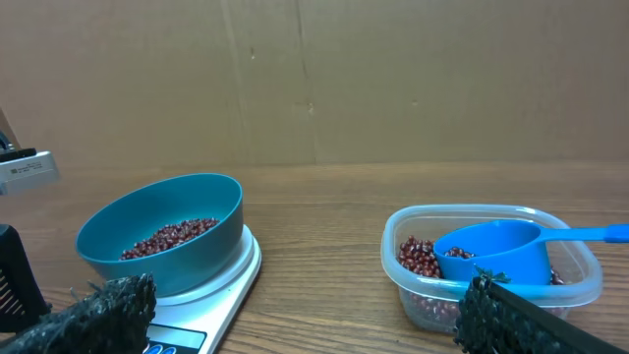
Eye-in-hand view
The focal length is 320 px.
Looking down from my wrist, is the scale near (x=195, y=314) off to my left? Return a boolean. True
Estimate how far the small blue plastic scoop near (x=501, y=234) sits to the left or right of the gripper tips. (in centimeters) 18.0 centimeters right.
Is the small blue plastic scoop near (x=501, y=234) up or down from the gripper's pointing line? Down.
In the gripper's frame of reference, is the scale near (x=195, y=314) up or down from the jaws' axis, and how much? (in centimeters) 17.9 centimeters down.
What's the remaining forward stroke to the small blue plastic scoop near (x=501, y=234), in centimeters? 18.1 centimeters.
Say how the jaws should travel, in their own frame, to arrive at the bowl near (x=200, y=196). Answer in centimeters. 14.8 centimeters left / 12.5 centimeters down / 29.3 centimeters forward.
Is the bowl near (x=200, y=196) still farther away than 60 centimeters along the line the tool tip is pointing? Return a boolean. False
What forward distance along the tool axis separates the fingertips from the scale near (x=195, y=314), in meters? 0.151 meters.
